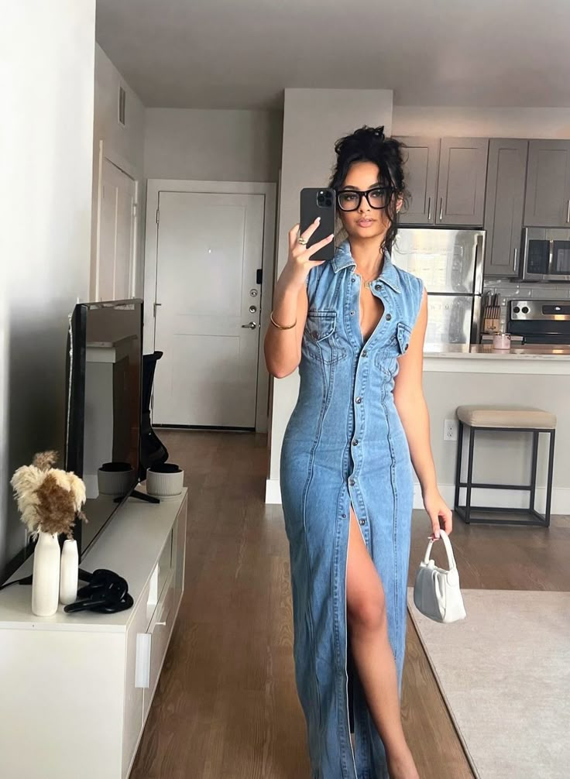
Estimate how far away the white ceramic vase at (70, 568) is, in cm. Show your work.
Endpoints: (70, 538), (68, 604)
Physical size ≈ 13.4 cm
Size in pixels = √((70 - 68)² + (604 - 538)²) = 66 px
Focal length ≈ 790 px
Distance from the camera = focal length · physical size / size in pixels = 790 · 13.4 / 66 = 160.4 cm
